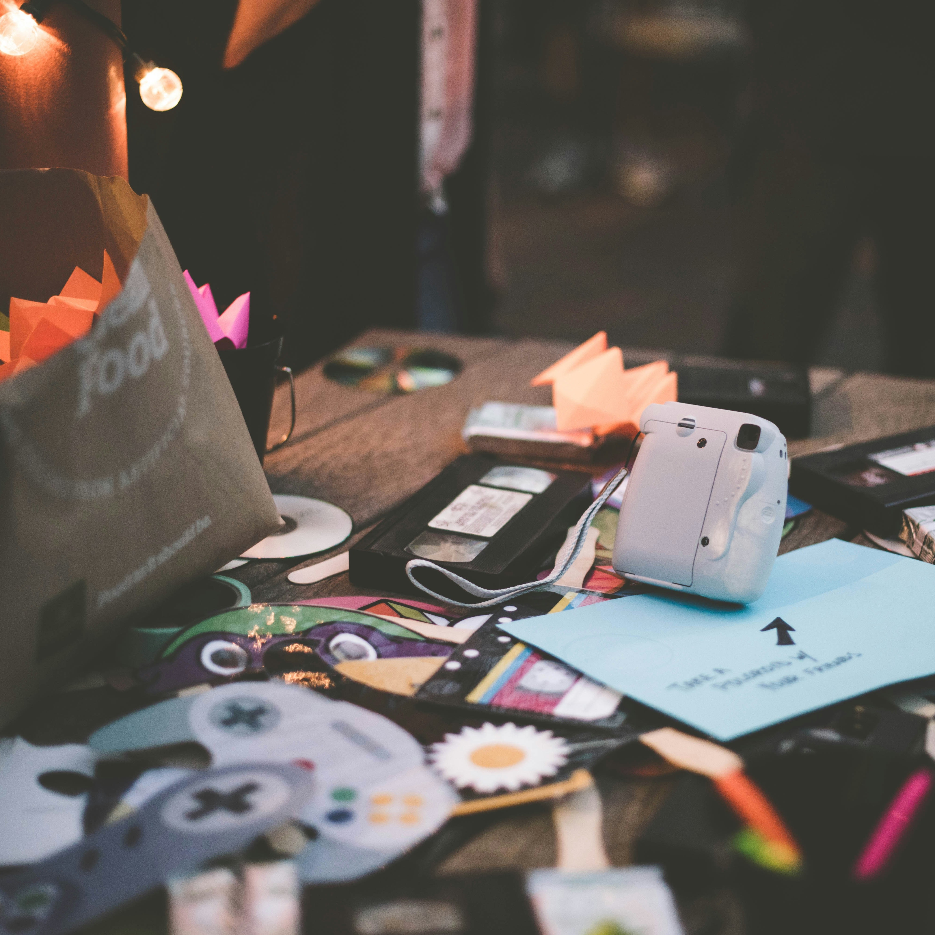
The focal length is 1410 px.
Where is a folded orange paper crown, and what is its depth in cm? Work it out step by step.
Pixel: (605, 389)
Edges: (532, 383), (676, 391)
Apparent size = √((676 − 532)² + (391 − 383)²) = 144 px
Actual size ≈ 11.6 cm
Distance from the camera = focal length × actual size / apparent size = 1410 × 11.6 / 144 = 113.6 cm
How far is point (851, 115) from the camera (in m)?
1.702
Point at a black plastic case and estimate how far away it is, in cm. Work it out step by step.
Pixel: (501, 548)
Edges: (350, 563), (589, 501)
Apparent size = √((589 − 350)² + (563 − 501)²) = 247 px
Actual size ≈ 17.0 cm
Distance from the camera = focal length × actual size / apparent size = 1410 × 17.0 / 247 = 97.0 cm
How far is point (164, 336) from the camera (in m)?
0.837
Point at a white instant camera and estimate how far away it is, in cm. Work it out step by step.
Pixel: (703, 502)
Edges: (690, 592), (716, 408)
Apparent size = √((716 − 690)² + (592 − 408)²) = 186 px
Actual size ≈ 11.9 cm
Distance from the camera = focal length × actual size / apparent size = 1410 × 11.9 / 186 = 90.2 cm
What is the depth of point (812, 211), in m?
1.753
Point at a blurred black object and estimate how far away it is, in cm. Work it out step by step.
Pixel: (740, 386)
Edges: (626, 354), (810, 407)
Apparent size = √((810 − 626)² + (407 − 354)²) = 191 px
Actual size ≈ 16.4 cm
Distance from the camera = focal length × actual size / apparent size = 1410 × 16.4 / 191 = 121.1 cm
